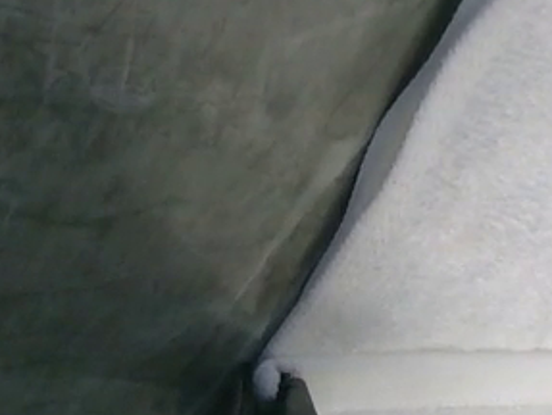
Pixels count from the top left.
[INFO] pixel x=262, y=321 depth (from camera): 14 centimetres
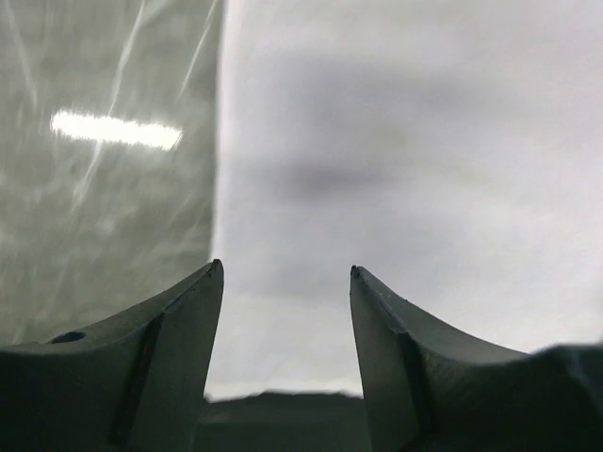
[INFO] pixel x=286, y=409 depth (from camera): 32 centimetres
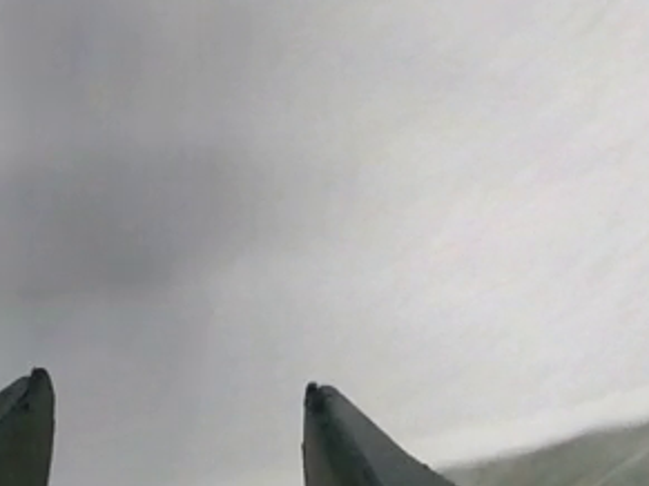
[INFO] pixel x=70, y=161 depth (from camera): 19 centimetres
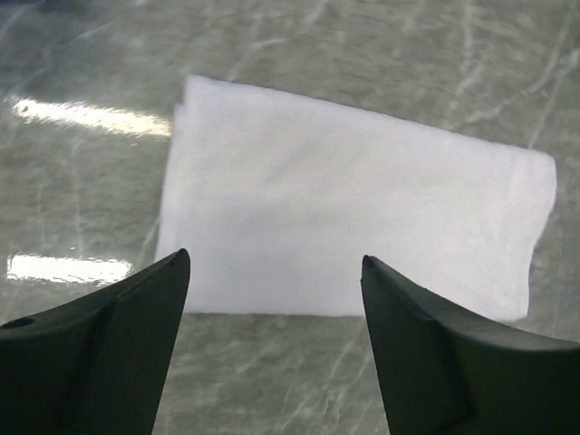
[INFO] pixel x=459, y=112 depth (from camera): 34 centimetres
